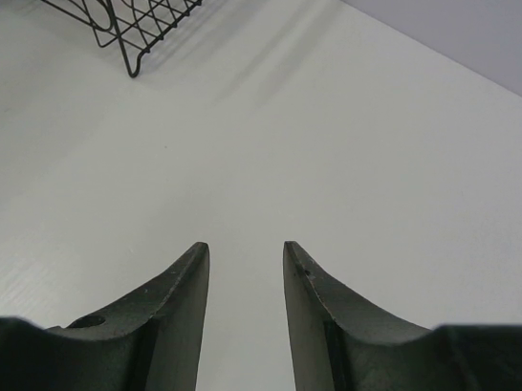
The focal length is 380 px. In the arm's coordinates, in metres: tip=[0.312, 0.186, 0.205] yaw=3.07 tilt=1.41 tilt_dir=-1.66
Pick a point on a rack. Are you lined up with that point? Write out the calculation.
Rack: pixel (131, 6)
Going straight down, the gripper lands at: (219, 339)
Offset right in the picture ≈ -0.132 m
Offset up in the picture ≈ 0.395 m
Picture right, in the arm's axes = (cos(yaw), sin(yaw)) = (cos(3.07), sin(3.07)) = (-0.997, 0.072)
Picture up, in the arm's axes = (-sin(yaw), cos(yaw)) = (-0.072, -0.997)
Move = offset right · picture right + offset up · picture up = -0.132 · (-0.997, 0.072) + 0.395 · (-0.072, -0.997) = (0.103, -0.403) m
Goal = tip + move = (0.312, 0.186) + (0.103, -0.403) = (0.415, -0.217) m
Length of the move = √(0.103² + (-0.403)²) = 0.416 m
Lined up (within 0.02 m)? 0.416 ≥ 0.02, so no
